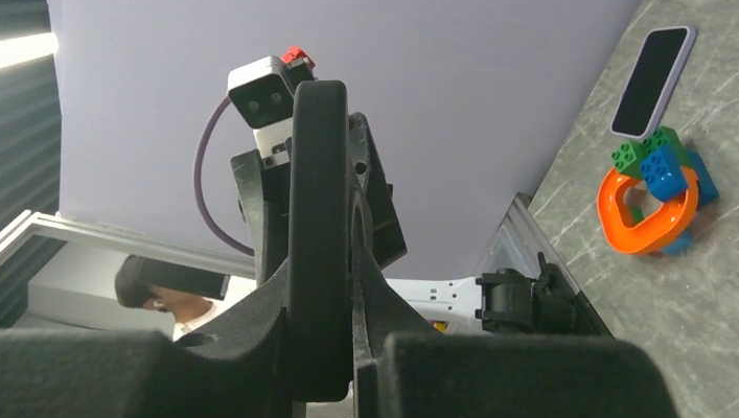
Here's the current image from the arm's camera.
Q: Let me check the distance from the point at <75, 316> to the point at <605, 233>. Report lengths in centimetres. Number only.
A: 367.1
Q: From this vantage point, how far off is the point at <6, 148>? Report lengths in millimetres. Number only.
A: 2722
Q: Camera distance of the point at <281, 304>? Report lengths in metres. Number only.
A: 0.093
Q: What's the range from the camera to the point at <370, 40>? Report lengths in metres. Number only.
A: 0.743
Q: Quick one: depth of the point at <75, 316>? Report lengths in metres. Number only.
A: 3.245
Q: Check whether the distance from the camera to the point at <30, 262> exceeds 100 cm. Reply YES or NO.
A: YES
